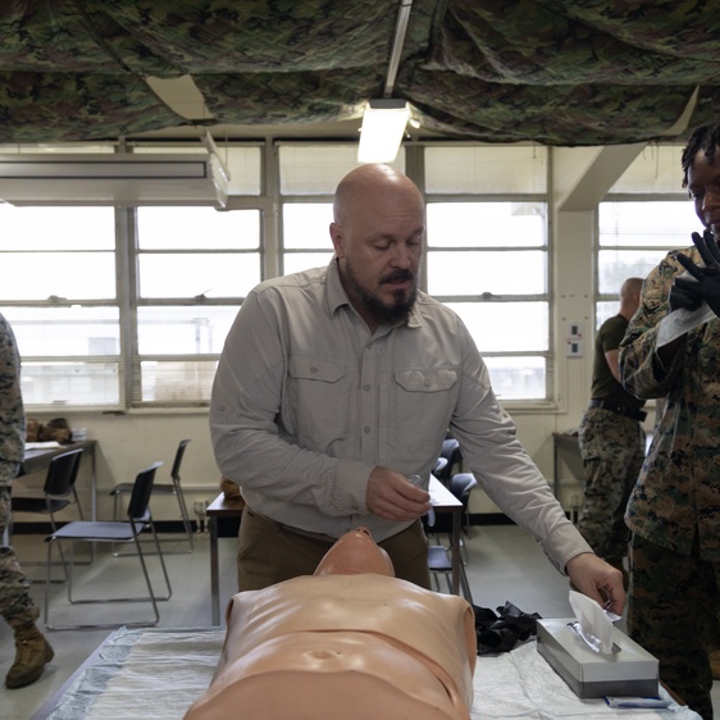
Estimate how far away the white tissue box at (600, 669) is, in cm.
133.7
